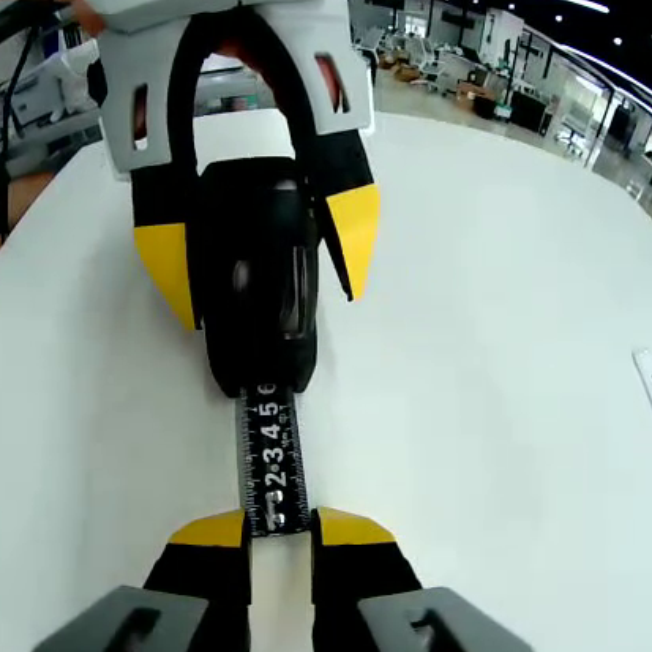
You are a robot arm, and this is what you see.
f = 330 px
the tape measure width estimate	0.02 m
sensor-to-tape measure distance	0.11 m
